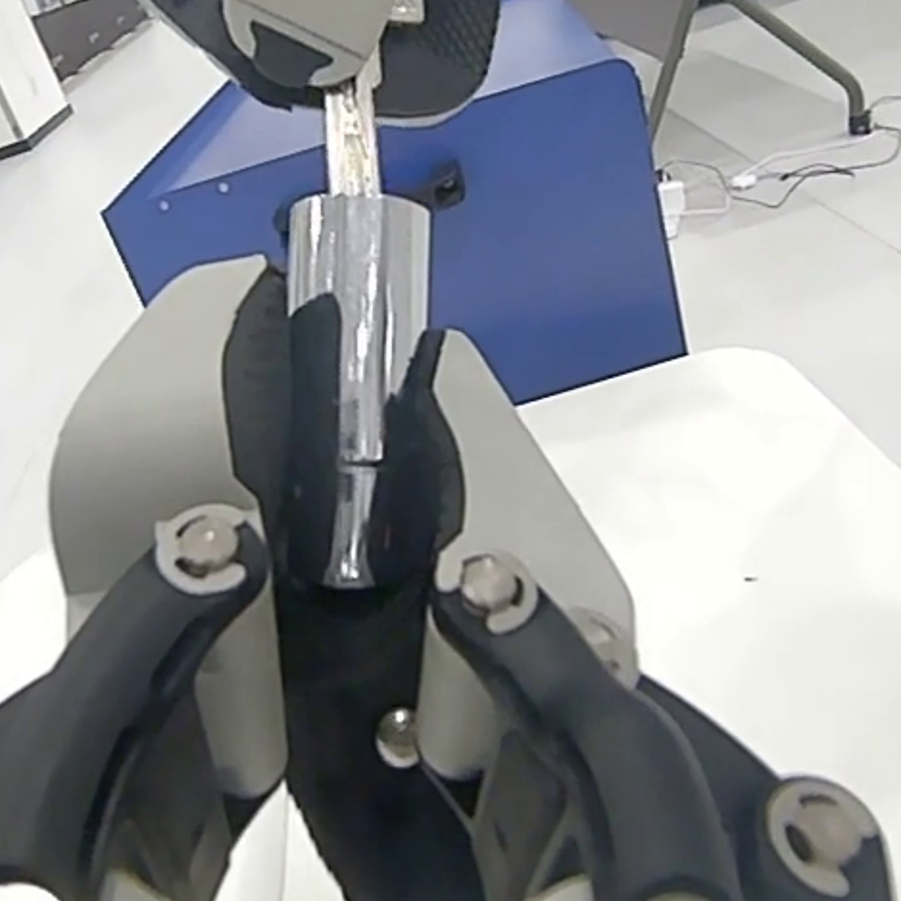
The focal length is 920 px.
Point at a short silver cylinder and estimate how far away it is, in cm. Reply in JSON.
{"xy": [358, 254], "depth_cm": 12.3}
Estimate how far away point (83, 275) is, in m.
3.504
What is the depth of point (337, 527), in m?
0.113
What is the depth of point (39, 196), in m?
5.000
